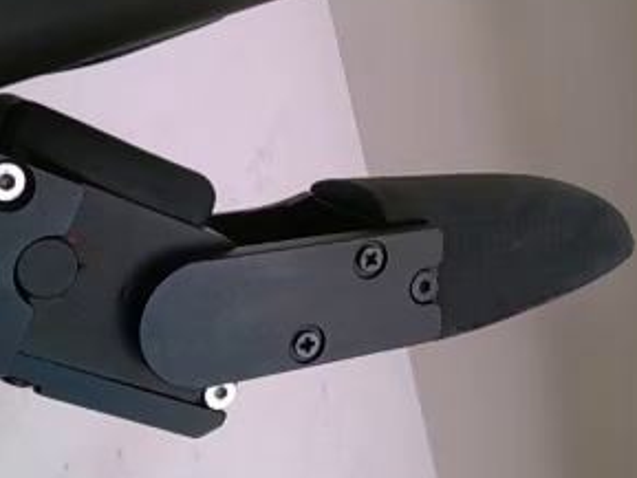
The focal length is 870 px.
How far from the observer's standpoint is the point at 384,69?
1.875ft

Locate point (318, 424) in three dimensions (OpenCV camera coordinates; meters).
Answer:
(-0.001, 0.093, 0.449)

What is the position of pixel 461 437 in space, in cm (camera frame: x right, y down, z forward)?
(10.8, 15.0, 68.6)

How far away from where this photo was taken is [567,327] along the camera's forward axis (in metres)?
0.623

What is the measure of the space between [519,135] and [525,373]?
18.2cm

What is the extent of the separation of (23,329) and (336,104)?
0.493 meters

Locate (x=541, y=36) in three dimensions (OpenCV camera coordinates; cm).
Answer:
(13.6, -12.5, 53.7)

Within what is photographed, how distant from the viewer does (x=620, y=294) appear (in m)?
0.602

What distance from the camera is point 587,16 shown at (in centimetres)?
52.4

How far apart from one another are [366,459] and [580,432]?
0.217 metres

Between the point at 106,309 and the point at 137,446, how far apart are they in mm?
228

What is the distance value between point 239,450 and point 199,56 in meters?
0.172

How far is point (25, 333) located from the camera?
7.8cm

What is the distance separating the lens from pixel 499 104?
56.3cm

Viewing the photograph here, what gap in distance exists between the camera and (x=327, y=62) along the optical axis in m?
0.548

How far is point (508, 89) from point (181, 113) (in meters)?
0.266

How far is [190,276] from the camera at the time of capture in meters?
0.081

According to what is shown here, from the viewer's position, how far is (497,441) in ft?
2.227
